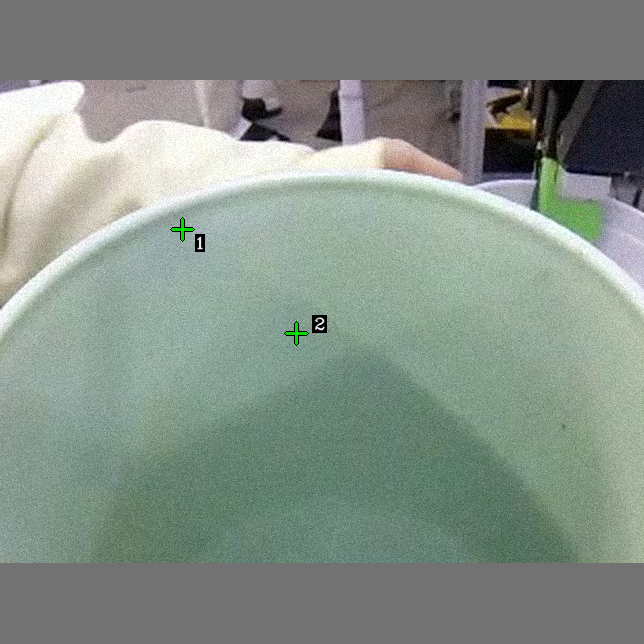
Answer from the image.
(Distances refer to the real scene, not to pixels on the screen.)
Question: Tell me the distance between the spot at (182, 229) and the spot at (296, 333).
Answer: 0.028 m

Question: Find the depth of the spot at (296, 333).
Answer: 0.129 m

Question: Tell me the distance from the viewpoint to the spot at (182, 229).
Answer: 0.115 m

